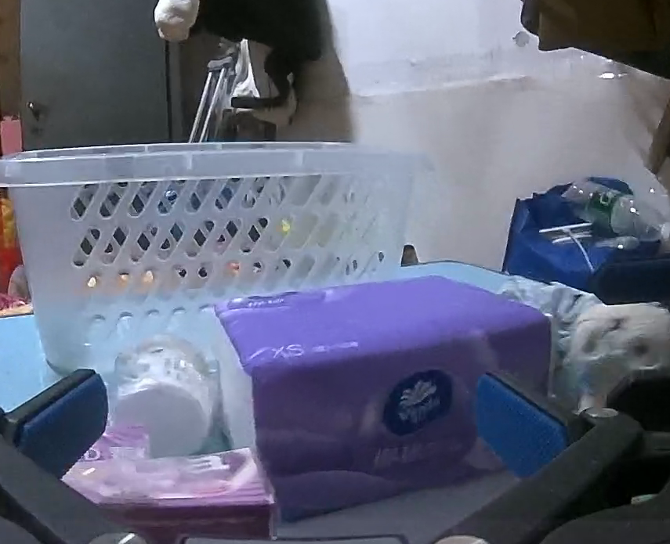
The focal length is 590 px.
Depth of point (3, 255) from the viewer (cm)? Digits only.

231.2

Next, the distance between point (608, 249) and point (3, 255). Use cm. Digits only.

242.2

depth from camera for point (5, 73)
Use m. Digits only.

2.355

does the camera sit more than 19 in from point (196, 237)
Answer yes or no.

no

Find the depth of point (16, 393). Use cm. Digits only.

29.3

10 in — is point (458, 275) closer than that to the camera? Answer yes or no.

no

